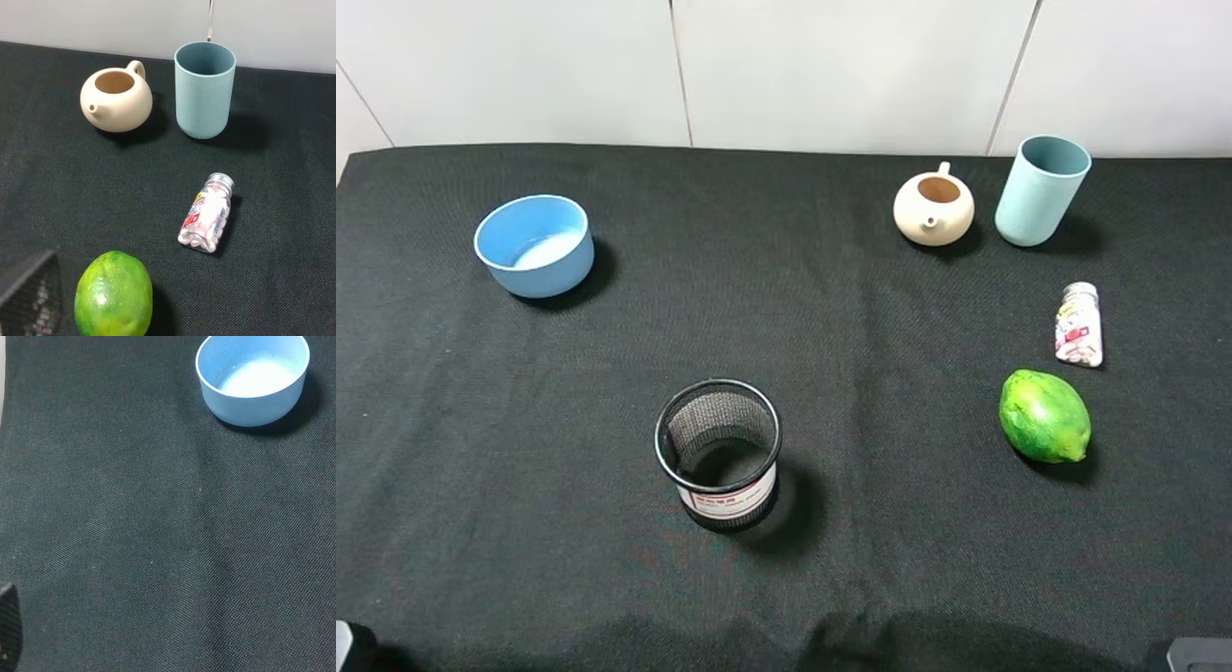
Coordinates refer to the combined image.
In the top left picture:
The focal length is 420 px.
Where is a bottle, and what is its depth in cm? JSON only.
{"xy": [207, 221], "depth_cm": 41.1}
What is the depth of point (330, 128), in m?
0.560
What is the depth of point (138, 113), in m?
0.517
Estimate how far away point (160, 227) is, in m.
0.442
